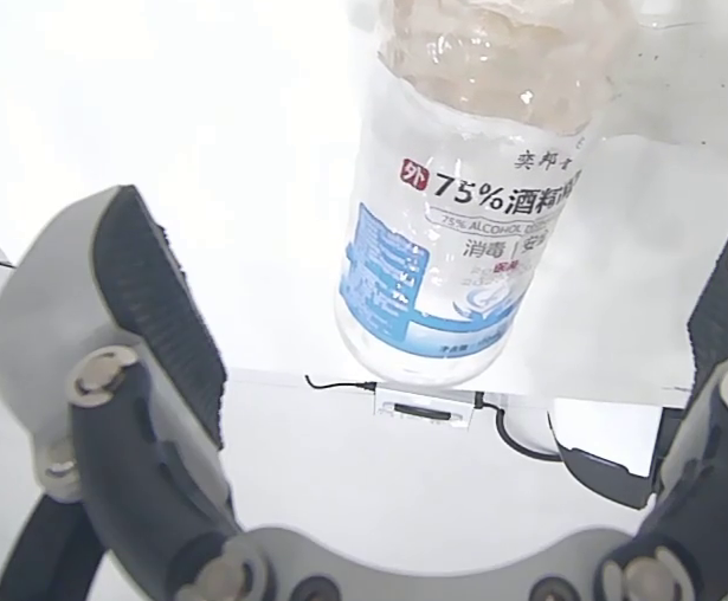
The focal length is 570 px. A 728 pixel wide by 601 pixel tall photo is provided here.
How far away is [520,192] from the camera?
0.134 metres

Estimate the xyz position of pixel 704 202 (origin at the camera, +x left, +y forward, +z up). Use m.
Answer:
(-0.124, 0.190, 0.034)

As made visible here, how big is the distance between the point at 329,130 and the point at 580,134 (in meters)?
0.104

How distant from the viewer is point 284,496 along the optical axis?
2.125 metres

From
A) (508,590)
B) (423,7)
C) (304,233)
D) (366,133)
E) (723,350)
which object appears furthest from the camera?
(304,233)

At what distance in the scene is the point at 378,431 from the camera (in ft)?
5.510

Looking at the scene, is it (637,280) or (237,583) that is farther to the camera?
(637,280)

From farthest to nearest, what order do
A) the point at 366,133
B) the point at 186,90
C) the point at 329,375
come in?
the point at 329,375, the point at 186,90, the point at 366,133

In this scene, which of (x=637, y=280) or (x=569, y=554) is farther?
(x=637, y=280)

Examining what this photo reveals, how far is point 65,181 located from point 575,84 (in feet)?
0.746

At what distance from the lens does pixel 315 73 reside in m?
0.188

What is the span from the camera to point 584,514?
1.807 m

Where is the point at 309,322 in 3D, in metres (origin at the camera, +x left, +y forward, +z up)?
(0.027, 0.302, -0.011)

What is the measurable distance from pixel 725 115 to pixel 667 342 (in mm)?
124

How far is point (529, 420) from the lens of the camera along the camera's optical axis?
57.17 inches

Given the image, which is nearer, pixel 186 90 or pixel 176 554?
pixel 176 554

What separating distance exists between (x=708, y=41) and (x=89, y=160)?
9.42 inches

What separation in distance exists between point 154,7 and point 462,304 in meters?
0.140

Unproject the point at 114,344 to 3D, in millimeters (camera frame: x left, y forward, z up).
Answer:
(41, 100, -7)

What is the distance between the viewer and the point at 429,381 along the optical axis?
0.636 ft

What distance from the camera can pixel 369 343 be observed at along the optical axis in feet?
0.625

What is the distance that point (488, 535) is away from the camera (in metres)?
2.041

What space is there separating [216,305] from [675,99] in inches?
9.29
